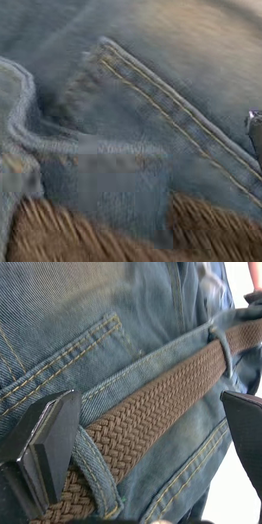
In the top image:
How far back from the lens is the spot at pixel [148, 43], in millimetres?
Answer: Approximately 160 millimetres.
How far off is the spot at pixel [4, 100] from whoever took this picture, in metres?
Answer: I'd estimate 0.157 metres.
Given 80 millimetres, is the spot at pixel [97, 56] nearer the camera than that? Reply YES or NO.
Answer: NO
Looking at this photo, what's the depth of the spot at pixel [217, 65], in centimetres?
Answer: 14.7 centimetres from the camera.
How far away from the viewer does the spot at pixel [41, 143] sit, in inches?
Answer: I'd estimate 4.7 inches.
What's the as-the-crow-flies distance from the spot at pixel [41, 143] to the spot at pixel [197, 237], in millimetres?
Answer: 44 millimetres or so.
